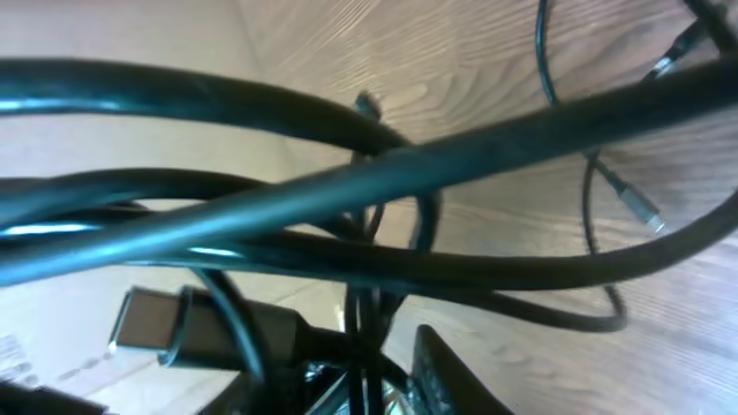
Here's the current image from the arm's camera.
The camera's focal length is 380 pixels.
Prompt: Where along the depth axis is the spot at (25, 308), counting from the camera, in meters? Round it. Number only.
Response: 0.59

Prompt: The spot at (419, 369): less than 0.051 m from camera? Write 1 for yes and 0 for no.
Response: 0

